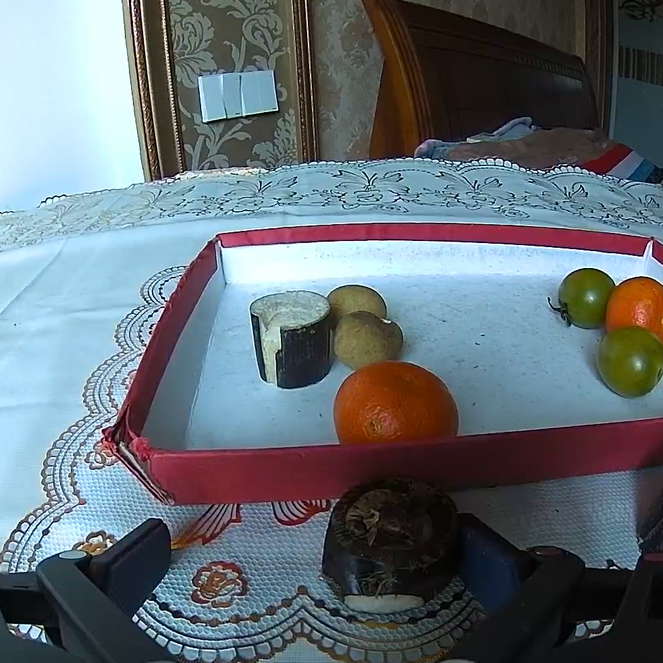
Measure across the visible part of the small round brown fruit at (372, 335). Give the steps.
Actual size ≈ 3.1 cm
Endpoints: (333, 346), (400, 329)
Apparent size = √((400 − 333)² + (346 − 329)²) = 69 px
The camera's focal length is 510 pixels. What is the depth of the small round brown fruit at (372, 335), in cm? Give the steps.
Distance = focal length × actual size ÷ apparent size = 510 × 3.1 ÷ 69 = 22.9 cm
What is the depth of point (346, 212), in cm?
42.3
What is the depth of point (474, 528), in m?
0.12
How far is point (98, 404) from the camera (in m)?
0.22
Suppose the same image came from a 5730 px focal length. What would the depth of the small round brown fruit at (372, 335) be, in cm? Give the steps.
Distance = focal length × actual size ÷ apparent size = 5730 × 3.1 ÷ 69 = 257.4 cm
